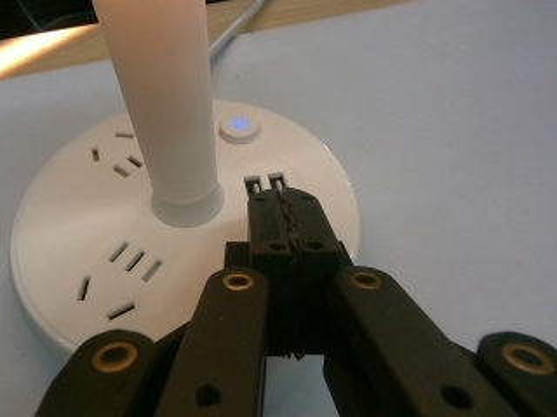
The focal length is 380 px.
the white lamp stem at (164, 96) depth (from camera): 8.3 cm
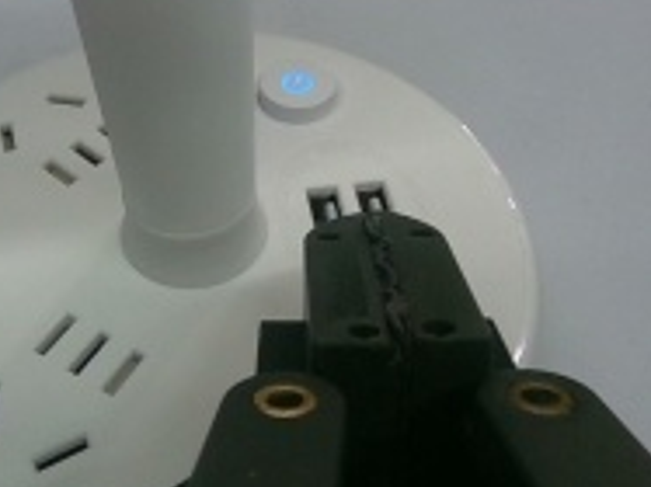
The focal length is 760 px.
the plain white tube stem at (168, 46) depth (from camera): 8.8 cm
